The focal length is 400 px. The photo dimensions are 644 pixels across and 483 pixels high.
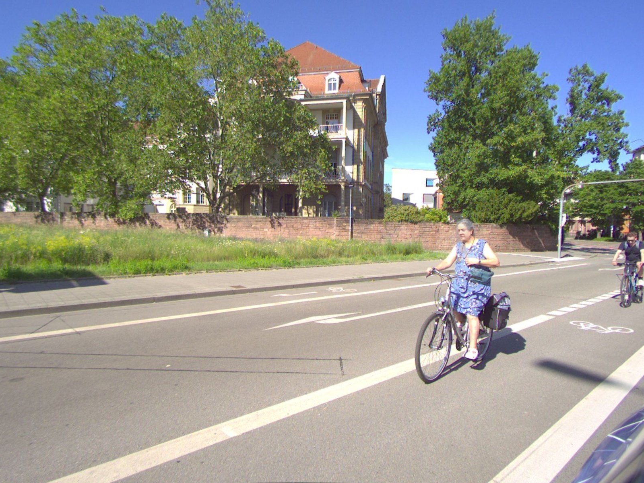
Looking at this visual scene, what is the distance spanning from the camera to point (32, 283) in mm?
9269

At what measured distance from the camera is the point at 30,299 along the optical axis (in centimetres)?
764

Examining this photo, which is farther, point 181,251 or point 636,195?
point 636,195

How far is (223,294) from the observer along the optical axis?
967cm

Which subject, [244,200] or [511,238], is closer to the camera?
[511,238]

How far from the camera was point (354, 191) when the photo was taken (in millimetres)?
43263

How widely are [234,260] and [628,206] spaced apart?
91.8m

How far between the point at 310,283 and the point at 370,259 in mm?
7159

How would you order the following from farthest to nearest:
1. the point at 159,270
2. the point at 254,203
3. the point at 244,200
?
the point at 244,200 → the point at 254,203 → the point at 159,270

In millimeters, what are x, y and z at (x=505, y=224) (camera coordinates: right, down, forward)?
(15210, -1331, 34063)

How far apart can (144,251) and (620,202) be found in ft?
298

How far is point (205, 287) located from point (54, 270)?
4.02 meters

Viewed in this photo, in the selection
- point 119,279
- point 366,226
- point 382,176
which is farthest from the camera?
point 382,176

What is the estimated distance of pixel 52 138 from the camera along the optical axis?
3091cm

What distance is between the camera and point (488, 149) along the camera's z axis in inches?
1364

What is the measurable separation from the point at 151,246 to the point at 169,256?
100 centimetres

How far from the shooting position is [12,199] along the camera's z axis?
61831 mm

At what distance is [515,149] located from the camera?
34.6 meters

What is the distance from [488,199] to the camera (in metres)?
34.2

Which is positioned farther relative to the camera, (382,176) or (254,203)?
(382,176)

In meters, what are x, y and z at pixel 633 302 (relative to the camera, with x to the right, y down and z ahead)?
(7.13, 1.34, 9.60)

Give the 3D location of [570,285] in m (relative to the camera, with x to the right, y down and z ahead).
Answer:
(7.73, 1.31, 12.96)

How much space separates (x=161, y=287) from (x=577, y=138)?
117 feet
